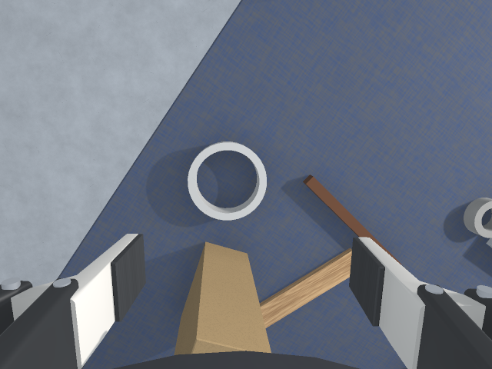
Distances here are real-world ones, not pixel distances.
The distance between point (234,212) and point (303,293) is 151 millimetres.
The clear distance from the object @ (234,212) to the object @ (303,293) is 123 millimetres.
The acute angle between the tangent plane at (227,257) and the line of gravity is 0 deg.
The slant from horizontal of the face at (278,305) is 0 deg.
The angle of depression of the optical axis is 78 deg.
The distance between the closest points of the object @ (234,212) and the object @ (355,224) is 51 millimetres.
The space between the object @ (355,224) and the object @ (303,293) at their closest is 19 millimetres.
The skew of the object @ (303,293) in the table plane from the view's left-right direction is 31 deg.
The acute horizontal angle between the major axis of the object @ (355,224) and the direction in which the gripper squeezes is 43 deg.
